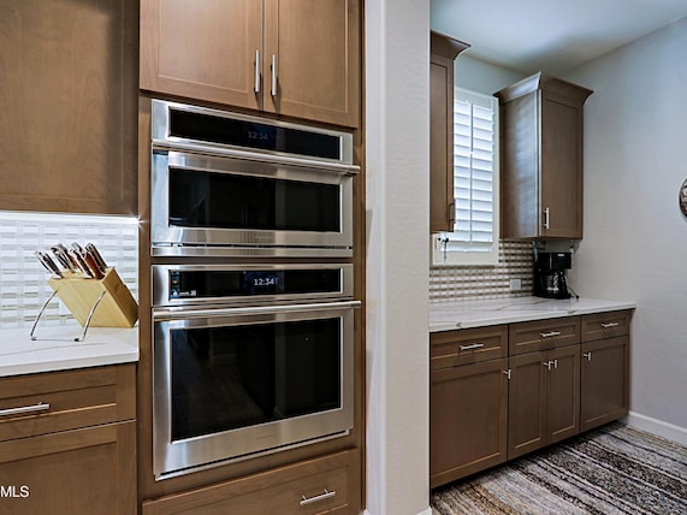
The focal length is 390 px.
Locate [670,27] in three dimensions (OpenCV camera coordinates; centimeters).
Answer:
(219, -155, 268)

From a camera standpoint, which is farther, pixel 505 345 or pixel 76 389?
pixel 505 345

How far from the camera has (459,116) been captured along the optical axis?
286 cm

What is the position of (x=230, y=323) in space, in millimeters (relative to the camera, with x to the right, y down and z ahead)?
(-417, 241, 1398)

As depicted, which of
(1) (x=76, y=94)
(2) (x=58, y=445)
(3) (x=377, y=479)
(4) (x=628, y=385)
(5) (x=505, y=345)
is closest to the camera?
(2) (x=58, y=445)

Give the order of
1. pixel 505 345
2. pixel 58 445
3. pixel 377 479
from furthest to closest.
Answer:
1. pixel 505 345
2. pixel 377 479
3. pixel 58 445

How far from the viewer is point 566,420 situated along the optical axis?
2506mm

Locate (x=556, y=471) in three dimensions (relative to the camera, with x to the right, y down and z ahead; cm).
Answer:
(123, 123, 228)

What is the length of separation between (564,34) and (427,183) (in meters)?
1.92

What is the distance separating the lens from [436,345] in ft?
6.39

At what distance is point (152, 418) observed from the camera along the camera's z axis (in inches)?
50.6

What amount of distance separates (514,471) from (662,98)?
8.73ft

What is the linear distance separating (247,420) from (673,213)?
299 centimetres

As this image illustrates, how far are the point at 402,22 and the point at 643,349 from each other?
278 centimetres

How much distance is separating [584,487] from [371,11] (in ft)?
8.57

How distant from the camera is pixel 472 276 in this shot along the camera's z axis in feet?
9.74

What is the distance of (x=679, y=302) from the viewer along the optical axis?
8.70ft

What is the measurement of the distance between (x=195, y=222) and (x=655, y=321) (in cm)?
310

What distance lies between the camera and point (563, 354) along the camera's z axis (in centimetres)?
249

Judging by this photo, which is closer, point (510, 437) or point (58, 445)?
point (58, 445)

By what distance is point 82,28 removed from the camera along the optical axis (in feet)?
4.62

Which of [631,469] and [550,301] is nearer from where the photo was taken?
[631,469]

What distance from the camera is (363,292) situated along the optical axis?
1.71 m
